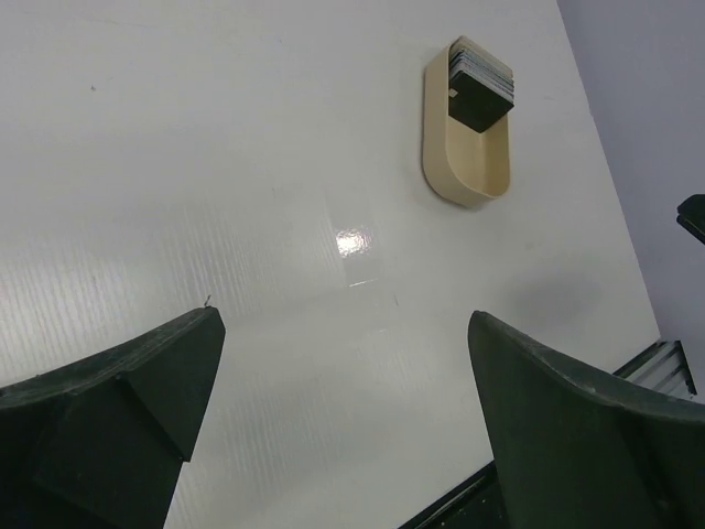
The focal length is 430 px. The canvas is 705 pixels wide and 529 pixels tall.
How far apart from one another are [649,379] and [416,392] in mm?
465

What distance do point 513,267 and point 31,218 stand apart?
477 millimetres

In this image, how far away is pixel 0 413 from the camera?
0.061 metres

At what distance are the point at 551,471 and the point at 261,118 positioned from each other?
36.3 cm

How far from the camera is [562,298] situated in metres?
0.572

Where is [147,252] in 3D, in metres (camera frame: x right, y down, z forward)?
(-0.151, -0.011, 0.309)

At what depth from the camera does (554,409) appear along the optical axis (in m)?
0.083

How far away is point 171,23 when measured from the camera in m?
0.351

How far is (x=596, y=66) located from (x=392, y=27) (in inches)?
17.25

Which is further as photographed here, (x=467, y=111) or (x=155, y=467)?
(x=467, y=111)

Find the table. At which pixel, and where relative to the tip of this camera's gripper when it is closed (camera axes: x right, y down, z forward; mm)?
(220, 164), offset (-107, -101, 201)

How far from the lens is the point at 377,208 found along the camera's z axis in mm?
430

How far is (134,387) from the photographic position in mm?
93

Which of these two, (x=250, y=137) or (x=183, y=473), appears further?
(x=250, y=137)

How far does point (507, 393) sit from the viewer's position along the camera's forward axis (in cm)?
11.0

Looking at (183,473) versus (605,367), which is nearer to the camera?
(183,473)

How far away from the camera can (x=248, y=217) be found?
1.166 ft

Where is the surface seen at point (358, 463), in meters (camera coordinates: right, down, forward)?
(0.001, 0.167, 0.368)
